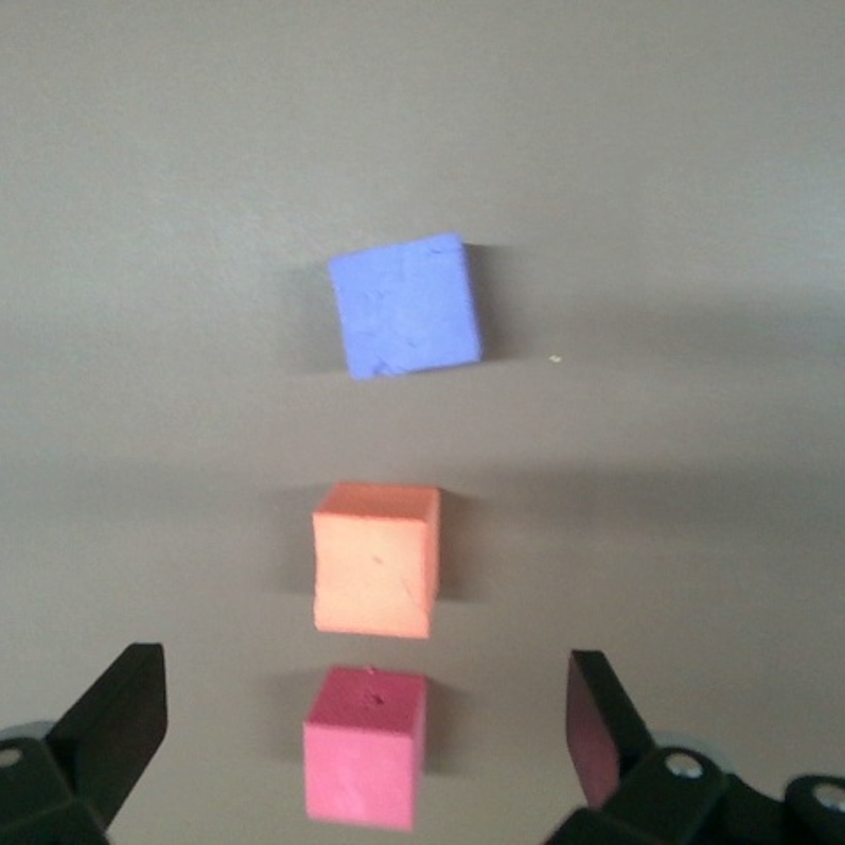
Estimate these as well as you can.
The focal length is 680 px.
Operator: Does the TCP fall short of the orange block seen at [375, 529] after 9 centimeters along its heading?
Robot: yep
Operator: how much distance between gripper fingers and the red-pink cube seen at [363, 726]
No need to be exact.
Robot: Around 23 centimeters, I'd say.
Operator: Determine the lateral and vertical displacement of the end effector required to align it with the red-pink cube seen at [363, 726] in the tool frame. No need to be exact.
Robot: You'd move 2 centimeters left and 12 centimeters down.
